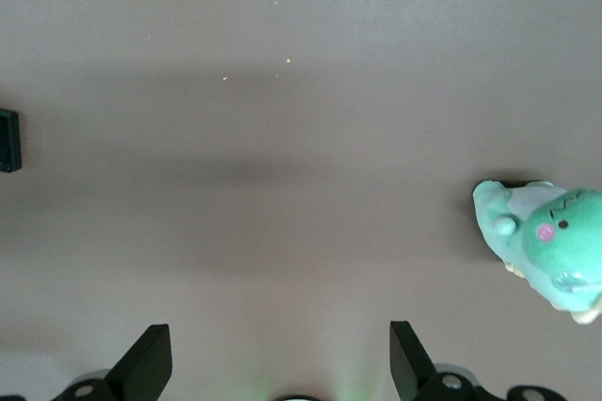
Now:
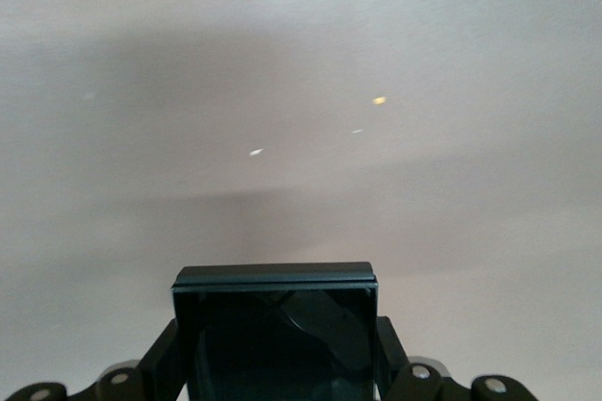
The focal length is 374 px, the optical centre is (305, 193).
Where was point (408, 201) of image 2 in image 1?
[304, 118]
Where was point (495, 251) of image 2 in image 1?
[353, 157]
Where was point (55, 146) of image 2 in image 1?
[130, 59]
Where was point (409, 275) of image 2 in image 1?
[304, 164]
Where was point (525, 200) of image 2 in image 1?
[368, 128]
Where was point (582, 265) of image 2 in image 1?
[405, 177]
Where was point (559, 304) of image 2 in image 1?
[393, 201]
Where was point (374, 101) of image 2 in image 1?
[286, 60]
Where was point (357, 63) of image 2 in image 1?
[280, 39]
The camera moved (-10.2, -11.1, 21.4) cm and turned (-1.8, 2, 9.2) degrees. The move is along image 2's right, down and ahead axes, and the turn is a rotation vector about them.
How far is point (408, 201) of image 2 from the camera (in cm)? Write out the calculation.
Same point in image 1: (304, 118)
Lens distortion: small
With the camera's turn undone = (304, 118) rotated by (1.8, -2, -9.2) degrees = (278, 108)
Shift in x = 278 - 408 = -130 px
Pixels from centre = 278 - 305 = -27 px
Depth = (focal length × move right - pixels from centre × move ahead) / shift = (374 × (-10.2) - (-27) × 21.4) / (-130) = (-3814.8 - (-577.8)) / (-130) = -3237 / (-130) = 24.9 cm
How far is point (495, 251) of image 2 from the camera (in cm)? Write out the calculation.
Same point in image 1: (353, 157)
Lens distortion: small
With the camera's turn undone = (353, 157) rotated by (1.8, -2, -9.2) degrees = (333, 139)
Shift in x = 333 - 495 = -162 px
Pixels from centre = 333 - 305 = 28 px
Depth = (focal length × move right - pixels from centre × move ahead) / shift = (374 × (-10.2) - 28 × 21.4) / (-162) = (-3814.8 - 599.2) / (-162) = -4414 / (-162) = 27.2 cm
